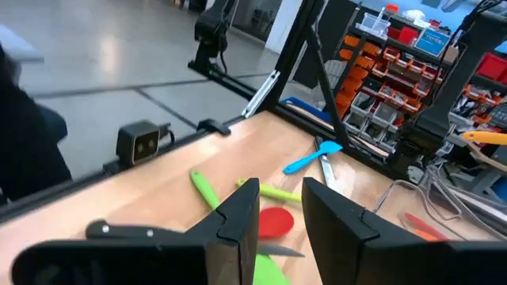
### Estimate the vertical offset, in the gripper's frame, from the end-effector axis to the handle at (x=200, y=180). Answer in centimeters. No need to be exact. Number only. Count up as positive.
-11

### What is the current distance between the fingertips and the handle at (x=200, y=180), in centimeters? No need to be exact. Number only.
25

